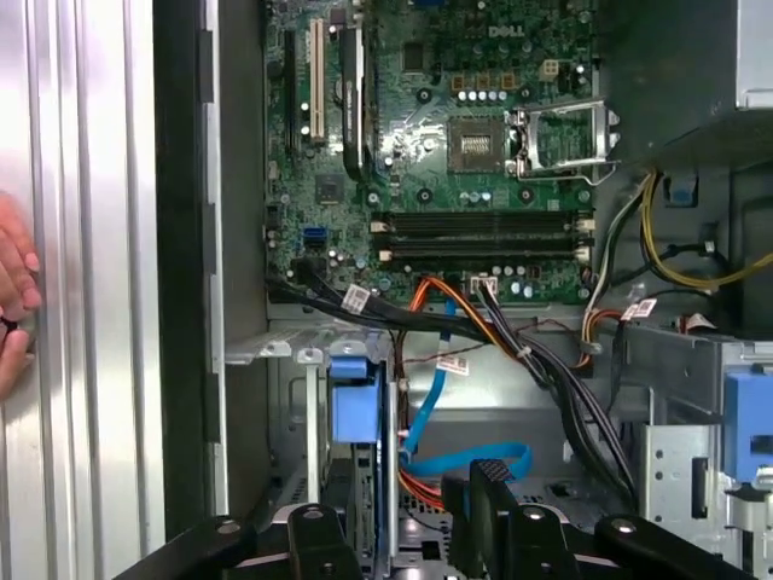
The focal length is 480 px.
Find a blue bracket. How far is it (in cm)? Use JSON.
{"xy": [747, 392], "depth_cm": 20.6}
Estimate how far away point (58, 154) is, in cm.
38.9
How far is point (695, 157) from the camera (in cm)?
29.7
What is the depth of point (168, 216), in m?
0.208
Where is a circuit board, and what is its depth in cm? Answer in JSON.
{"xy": [401, 192], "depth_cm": 36.1}
